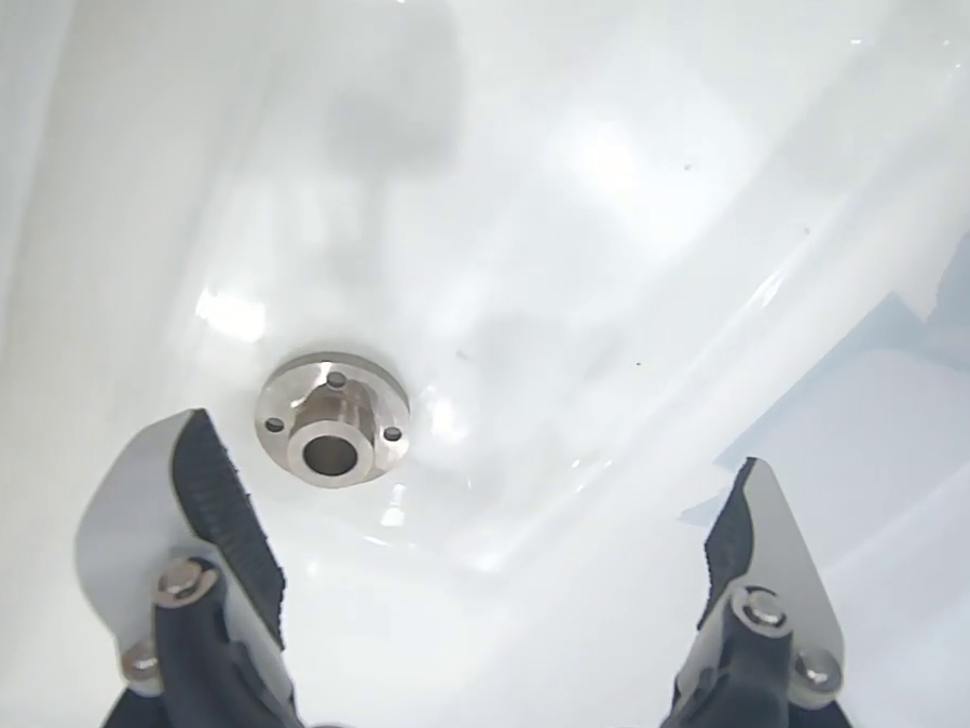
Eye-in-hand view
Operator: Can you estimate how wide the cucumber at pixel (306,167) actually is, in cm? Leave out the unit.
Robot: Cucumber not visible.
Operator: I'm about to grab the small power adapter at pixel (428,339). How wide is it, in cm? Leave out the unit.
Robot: Not in the image.
